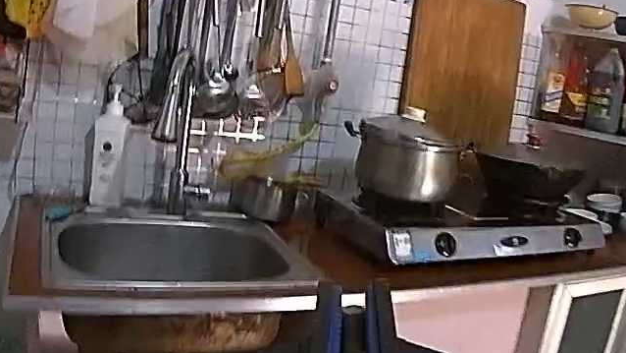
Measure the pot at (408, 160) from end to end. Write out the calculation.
Actual span ≈ 24.5 cm
Opposite edges: (356, 169), (461, 148)
Apparent span = sqrt((461 - 356)^2 + (169 - 148)^2) = 107 px
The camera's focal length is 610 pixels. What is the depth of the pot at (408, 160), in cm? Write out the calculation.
Distance from the camera = focal length * actual span / apparent span = 610 * 24.5 / 107 = 139.7 cm
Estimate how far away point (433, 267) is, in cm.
127.1
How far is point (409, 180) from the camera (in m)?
1.351
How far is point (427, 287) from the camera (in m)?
1.177
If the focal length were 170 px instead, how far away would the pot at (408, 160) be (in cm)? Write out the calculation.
Distance from the camera = focal length * actual span / apparent span = 170 * 24.5 / 107 = 38.9 cm
